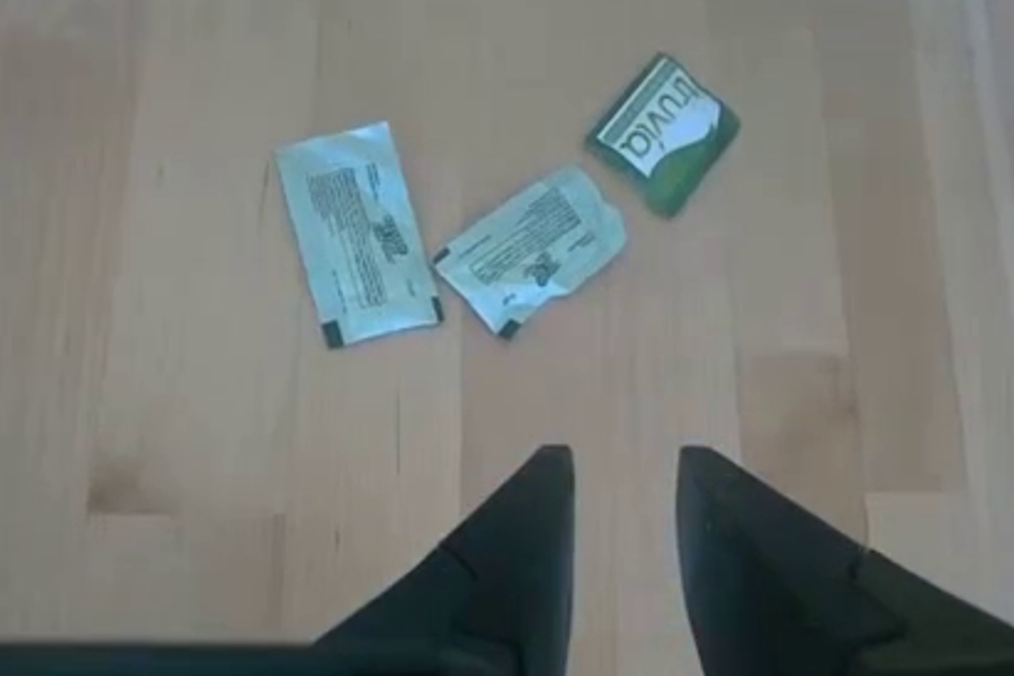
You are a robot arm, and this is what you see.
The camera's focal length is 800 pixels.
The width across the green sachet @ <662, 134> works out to 39 millimeters.
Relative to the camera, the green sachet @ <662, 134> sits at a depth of 277 millimeters.
